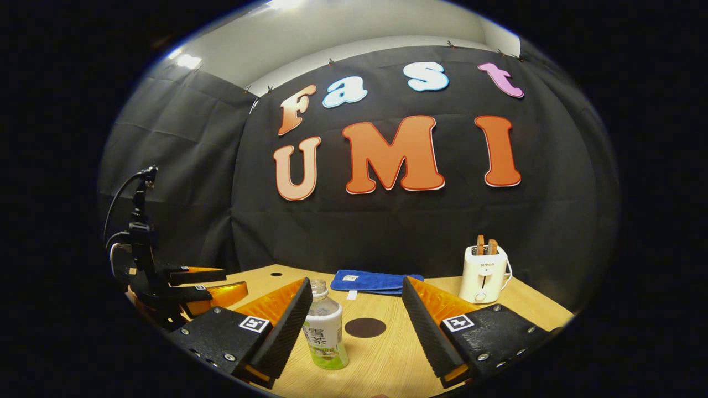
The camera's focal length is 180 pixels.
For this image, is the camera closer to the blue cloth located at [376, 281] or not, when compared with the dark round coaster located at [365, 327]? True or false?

False.

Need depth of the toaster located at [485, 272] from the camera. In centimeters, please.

Roughly 31cm.

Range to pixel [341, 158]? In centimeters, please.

Roughly 70cm.

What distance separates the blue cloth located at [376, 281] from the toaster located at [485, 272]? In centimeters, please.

Roughly 36cm.

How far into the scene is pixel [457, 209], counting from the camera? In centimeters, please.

Roughly 52cm.

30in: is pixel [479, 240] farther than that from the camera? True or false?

False.

